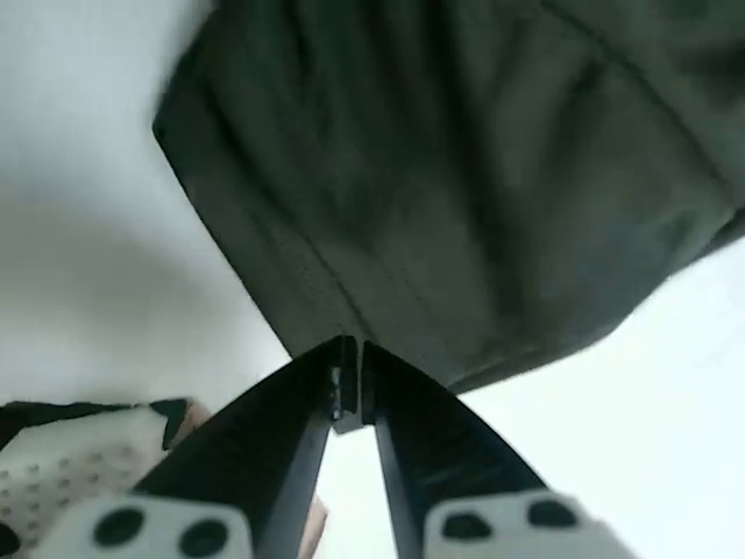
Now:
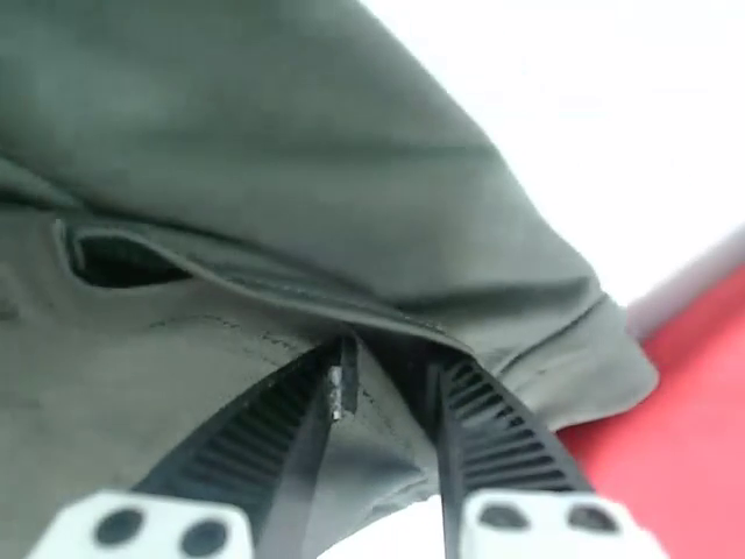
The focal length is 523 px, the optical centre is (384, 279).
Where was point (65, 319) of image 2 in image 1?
out of view
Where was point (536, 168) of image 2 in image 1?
out of view
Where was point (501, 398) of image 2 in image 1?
on the gripper
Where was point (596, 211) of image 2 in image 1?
out of view
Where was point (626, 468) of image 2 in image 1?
out of view
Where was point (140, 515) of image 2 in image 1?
on the gripper
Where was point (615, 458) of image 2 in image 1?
out of view
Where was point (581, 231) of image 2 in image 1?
out of view
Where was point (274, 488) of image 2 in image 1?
on the gripper
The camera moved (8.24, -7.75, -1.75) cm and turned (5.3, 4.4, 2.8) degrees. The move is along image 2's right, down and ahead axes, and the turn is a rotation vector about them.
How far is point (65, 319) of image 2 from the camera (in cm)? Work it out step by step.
Same point in image 1: out of view, so can't triangulate
Depth ≈ 13.7 cm
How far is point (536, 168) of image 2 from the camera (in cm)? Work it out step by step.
Same point in image 1: out of view, so can't triangulate
Depth ≈ 13.7 cm
